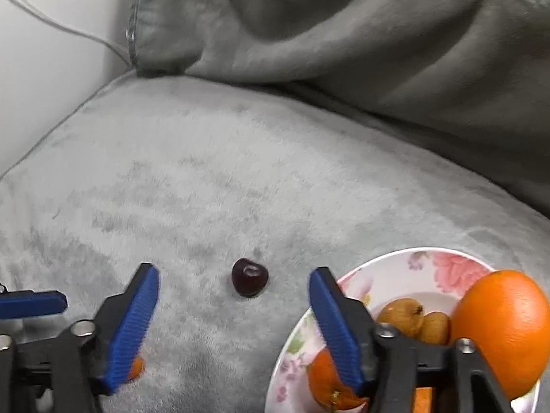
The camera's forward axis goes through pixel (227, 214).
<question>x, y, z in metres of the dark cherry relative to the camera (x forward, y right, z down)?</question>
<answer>(0.179, 0.012, 0.051)</answer>
